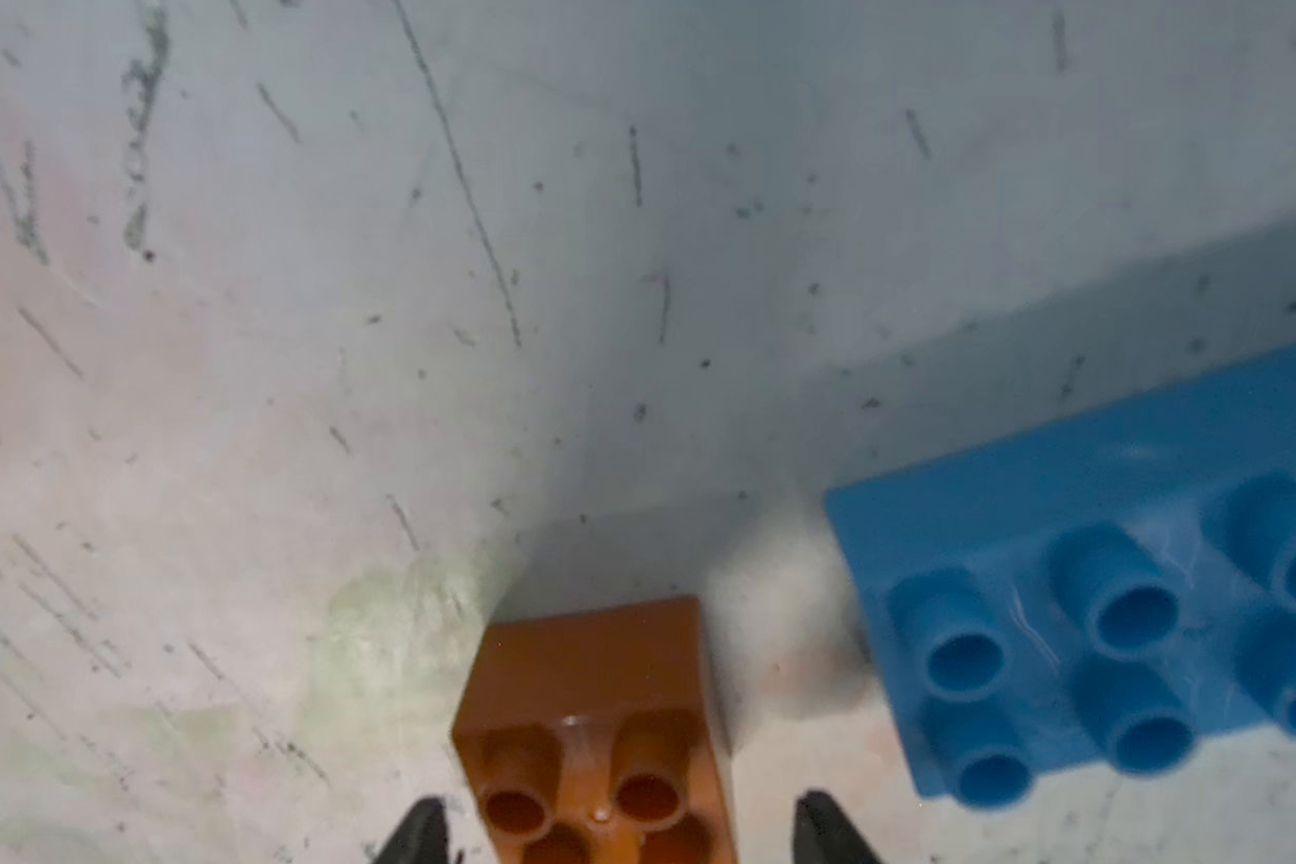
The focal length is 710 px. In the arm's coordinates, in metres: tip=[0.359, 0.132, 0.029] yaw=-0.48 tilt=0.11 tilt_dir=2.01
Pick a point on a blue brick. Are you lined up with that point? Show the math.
Blue brick: at (1223, 553)
Spot straight below the gripper: (611, 823)
Offset right in the image ≈ 0.063 m
Offset up in the image ≈ 0.044 m
Image right, in the arm's axes = (cos(yaw), sin(yaw)) = (cos(-0.48), sin(-0.48)) = (0.887, -0.462)
Image up, in the arm's axes = (-sin(yaw), cos(yaw)) = (0.462, 0.887)
Move = offset right × image right + offset up × image up = 0.063 × (0.887, -0.462) + 0.044 × (0.462, 0.887) = (0.076, 0.010) m
New position = tip + move = (0.359, 0.132) + (0.076, 0.010) = (0.435, 0.142) m
Length of the move = √(0.076² + 0.010²) = 0.077 m
Lined up (within 0.02 m)? 0.077 ≥ 0.02, so no
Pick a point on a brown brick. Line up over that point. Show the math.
Brown brick: at (591, 675)
Spot straight below the gripper: (611, 823)
Offset right in the image ≈ -0.003 m
Offset up in the image ≈ 0.021 m
Image right, in the arm's axes = (cos(yaw), sin(yaw)) = (cos(-0.48), sin(-0.48)) = (0.887, -0.462)
Image up, in the arm's axes = (-sin(yaw), cos(yaw)) = (0.462, 0.887)
Move = offset right × image right + offset up × image up = -0.003 × (0.887, -0.462) + 0.021 × (0.462, 0.887) = (0.007, 0.020) m
New position = tip + move = (0.359, 0.132) + (0.007, 0.020) = (0.366, 0.152) m
Length of the move = √(0.007² + 0.020²) = 0.021 m
Lined up before moving (within 0.02 m)? 0.021 ≥ 0.02, so no
